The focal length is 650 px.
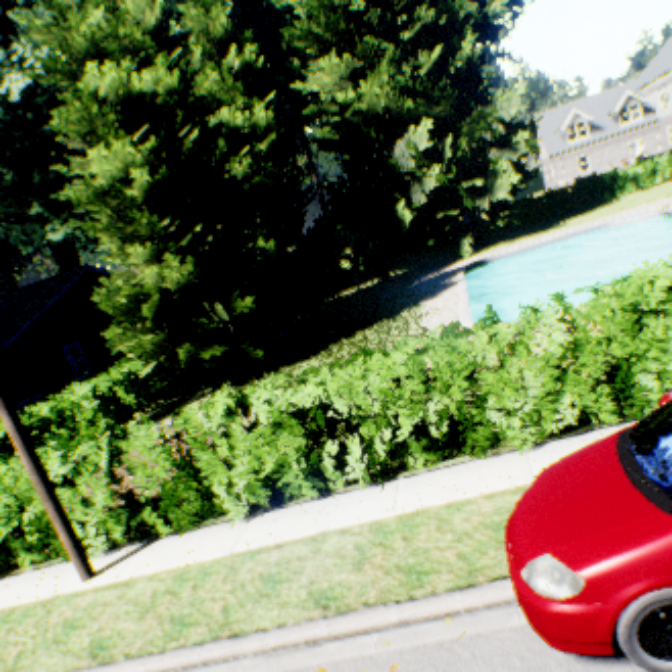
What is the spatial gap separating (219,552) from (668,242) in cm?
2817

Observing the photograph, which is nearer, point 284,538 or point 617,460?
point 617,460

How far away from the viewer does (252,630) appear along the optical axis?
6.36m

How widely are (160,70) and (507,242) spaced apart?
24.1 metres

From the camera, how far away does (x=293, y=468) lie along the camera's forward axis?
9.21m

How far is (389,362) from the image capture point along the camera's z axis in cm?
888

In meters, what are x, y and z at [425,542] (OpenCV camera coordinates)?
(1.00, 2.29, 6.93)

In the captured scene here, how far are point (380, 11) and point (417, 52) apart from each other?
297 cm

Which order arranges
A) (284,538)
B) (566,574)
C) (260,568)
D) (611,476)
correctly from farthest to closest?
1. (284,538)
2. (260,568)
3. (611,476)
4. (566,574)

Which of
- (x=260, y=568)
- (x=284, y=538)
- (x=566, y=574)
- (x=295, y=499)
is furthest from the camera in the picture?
(x=295, y=499)

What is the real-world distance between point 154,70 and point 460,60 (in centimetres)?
2006

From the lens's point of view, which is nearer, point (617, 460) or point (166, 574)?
point (617, 460)

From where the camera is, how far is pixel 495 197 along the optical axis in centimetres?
3793

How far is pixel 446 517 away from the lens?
733 cm

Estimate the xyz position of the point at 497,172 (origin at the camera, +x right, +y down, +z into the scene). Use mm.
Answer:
(9198, -8987, 37577)

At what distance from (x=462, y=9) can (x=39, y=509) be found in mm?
36550

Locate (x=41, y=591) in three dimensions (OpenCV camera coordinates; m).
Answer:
(-4.20, 3.71, 9.32)

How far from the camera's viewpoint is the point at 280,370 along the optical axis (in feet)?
71.3

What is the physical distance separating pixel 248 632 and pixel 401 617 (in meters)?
1.63

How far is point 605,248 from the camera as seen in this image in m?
32.7

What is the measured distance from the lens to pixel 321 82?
132 ft

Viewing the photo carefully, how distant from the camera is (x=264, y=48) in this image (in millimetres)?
64963

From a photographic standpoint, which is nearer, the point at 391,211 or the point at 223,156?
the point at 223,156
